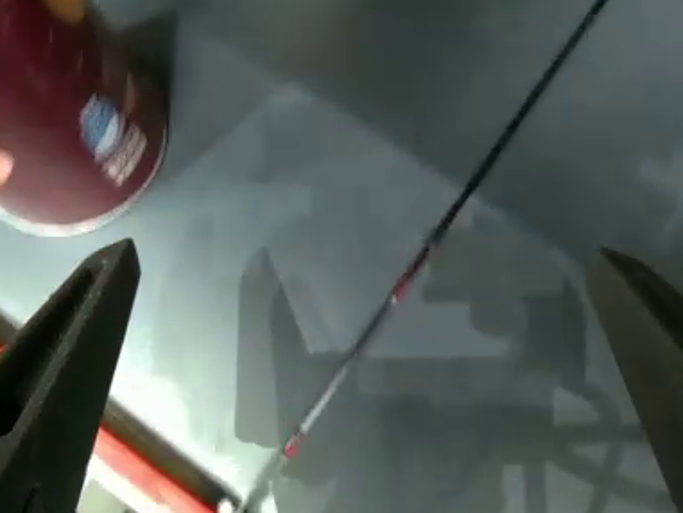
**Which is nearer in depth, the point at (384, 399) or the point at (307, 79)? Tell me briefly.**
The point at (384, 399) is nearer.

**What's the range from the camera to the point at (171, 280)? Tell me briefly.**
Roughly 20.2 centimeters.

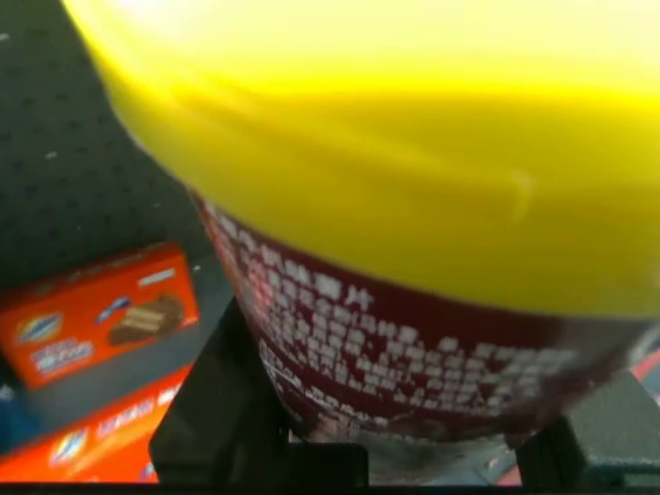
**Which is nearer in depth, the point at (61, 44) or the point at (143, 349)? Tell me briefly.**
The point at (61, 44) is nearer.

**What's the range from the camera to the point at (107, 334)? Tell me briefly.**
Roughly 47.2 centimeters.

